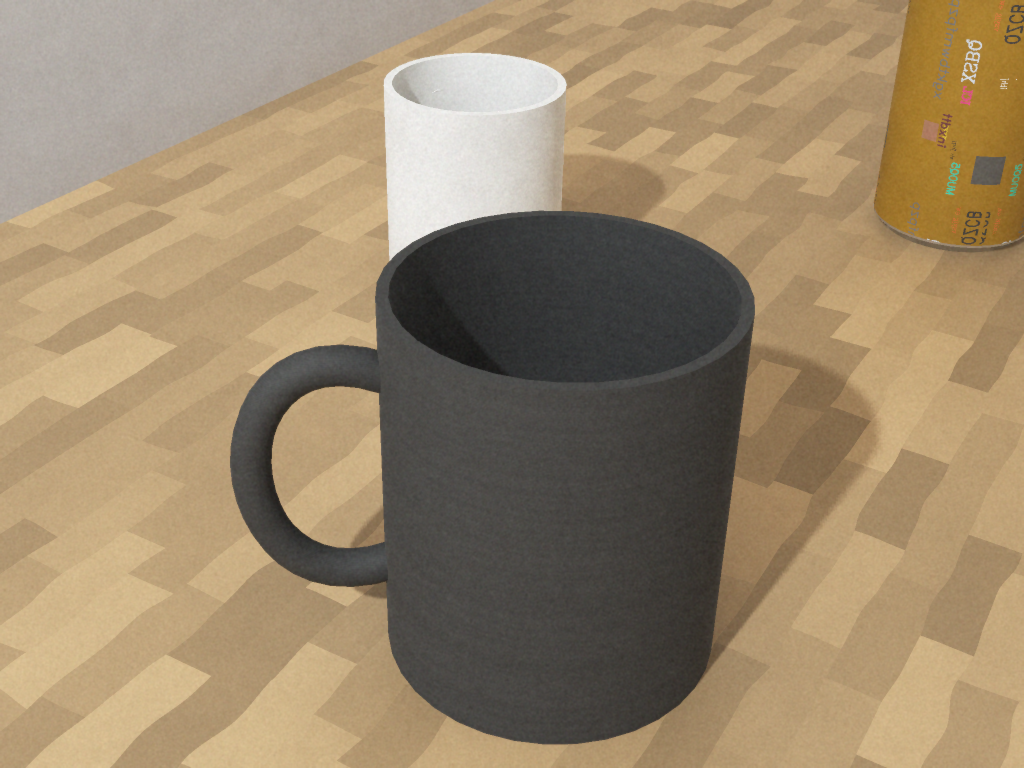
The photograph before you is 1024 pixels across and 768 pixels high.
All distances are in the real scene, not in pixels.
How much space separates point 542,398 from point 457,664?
0.083 m

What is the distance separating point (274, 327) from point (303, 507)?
0.113m

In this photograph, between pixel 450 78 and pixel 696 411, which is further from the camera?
pixel 450 78

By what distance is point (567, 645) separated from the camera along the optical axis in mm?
315

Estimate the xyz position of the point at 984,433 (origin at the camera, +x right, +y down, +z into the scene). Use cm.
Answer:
(15.8, 1.7, 45.3)

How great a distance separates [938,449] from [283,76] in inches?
23.37

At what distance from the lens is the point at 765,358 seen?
1.613 feet

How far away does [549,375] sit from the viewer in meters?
0.375

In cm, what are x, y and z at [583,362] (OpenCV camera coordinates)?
(2.0, -0.6, 37.2)

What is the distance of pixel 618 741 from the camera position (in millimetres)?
333

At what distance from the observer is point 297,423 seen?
0.450m

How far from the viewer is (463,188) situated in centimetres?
47.2

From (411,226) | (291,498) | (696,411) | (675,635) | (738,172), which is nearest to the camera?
(696,411)

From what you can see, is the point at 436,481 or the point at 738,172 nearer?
the point at 436,481

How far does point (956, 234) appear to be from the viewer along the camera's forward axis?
561mm

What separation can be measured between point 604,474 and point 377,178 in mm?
362

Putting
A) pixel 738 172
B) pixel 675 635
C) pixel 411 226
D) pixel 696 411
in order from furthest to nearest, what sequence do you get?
pixel 738 172 → pixel 411 226 → pixel 675 635 → pixel 696 411

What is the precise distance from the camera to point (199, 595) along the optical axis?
376 millimetres

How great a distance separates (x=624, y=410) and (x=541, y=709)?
87mm

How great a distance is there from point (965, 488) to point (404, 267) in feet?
0.671

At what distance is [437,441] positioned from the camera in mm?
297

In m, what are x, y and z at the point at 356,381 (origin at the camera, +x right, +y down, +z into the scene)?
(-0.036, -0.001, 0.315)

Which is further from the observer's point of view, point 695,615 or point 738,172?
point 738,172
